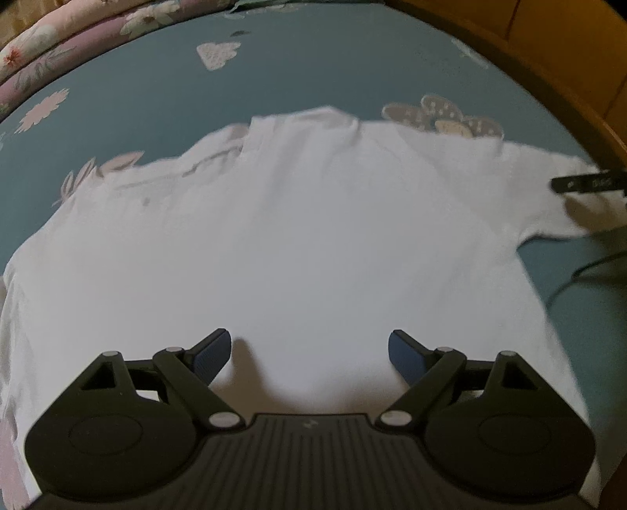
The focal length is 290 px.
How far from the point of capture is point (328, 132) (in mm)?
261

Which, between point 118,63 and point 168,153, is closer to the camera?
point 168,153

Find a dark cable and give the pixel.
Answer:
(595, 263)

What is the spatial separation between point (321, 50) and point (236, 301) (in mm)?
411

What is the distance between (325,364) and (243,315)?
2.36 inches

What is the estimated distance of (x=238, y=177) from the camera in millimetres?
236

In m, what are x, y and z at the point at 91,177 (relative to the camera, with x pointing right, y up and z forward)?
(-0.221, 0.095, 0.233)

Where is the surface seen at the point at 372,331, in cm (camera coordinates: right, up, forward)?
(4.2, -3.9, 18.0)

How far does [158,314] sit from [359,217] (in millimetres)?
162

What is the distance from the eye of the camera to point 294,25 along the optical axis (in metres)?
0.44

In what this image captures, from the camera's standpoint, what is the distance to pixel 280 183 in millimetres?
232

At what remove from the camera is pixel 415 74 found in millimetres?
342

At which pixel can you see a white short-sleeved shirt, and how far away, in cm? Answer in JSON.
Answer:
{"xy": [306, 235], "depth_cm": 21.1}

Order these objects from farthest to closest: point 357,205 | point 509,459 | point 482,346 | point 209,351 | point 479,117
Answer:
1. point 479,117
2. point 357,205
3. point 482,346
4. point 209,351
5. point 509,459

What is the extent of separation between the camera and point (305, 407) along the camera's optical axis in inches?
6.30

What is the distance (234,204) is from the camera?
0.22 metres

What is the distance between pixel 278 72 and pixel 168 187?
0.23m

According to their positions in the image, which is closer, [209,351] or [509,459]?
[509,459]

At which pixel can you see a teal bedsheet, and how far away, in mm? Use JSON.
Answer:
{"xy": [313, 70], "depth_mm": 330}

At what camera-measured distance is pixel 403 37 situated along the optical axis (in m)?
0.43
